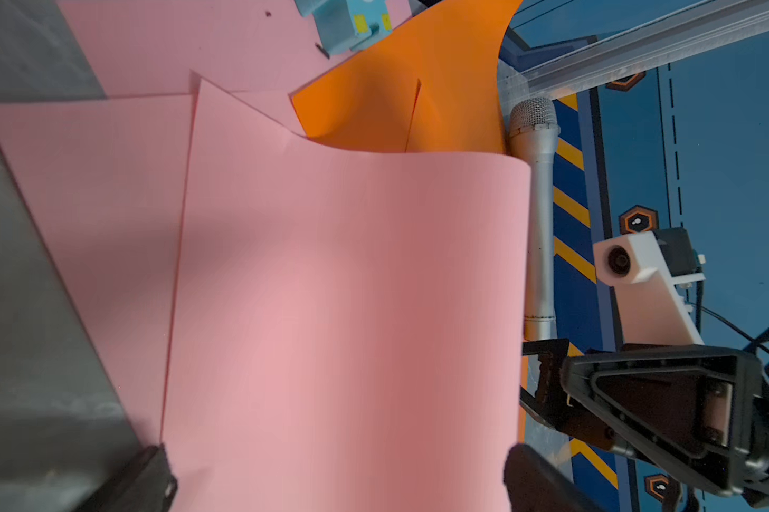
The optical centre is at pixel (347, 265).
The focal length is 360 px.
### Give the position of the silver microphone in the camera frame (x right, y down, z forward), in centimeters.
(19.5, -12.5, 35.3)

